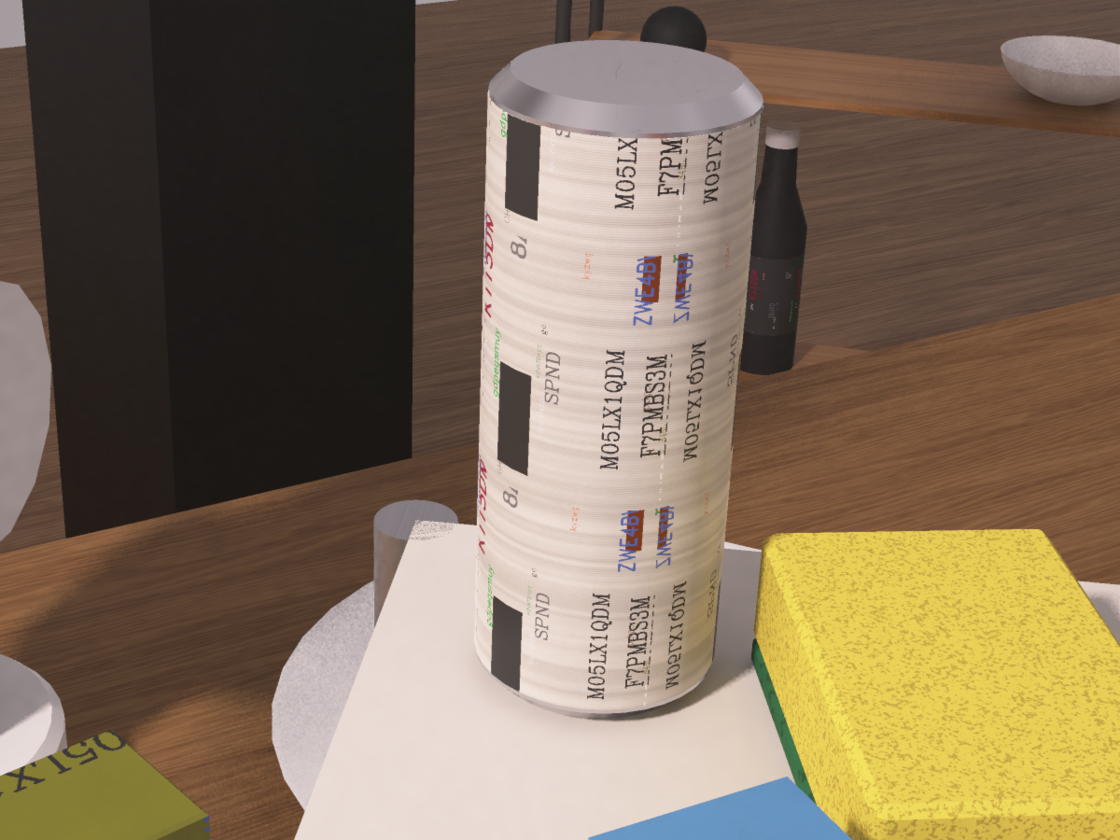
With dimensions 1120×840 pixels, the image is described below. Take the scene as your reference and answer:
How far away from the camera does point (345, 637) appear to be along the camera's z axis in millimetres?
761

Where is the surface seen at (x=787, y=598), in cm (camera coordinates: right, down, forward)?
(4.7, 3.7, 39.8)

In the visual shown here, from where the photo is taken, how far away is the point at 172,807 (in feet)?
1.225

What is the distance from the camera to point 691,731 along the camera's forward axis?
1.336 ft

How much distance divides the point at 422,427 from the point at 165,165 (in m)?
1.056

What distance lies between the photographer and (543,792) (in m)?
0.386

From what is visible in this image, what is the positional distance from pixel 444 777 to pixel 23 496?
0.296 meters

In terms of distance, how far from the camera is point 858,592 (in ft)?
1.306

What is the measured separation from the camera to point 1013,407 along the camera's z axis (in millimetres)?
1025

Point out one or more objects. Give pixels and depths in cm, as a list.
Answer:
- can [609, 368]: 37.0 cm

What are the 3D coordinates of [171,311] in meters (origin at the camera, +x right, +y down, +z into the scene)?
(-0.411, -0.115, 2.044)

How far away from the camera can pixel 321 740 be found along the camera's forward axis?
0.702 m

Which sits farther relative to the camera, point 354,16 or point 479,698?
point 354,16

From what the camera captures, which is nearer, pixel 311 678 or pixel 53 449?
pixel 311 678

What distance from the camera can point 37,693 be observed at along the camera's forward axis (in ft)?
2.268

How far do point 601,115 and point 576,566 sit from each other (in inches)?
3.67

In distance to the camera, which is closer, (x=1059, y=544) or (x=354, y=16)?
(x=1059, y=544)

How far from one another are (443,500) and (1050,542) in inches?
20.12
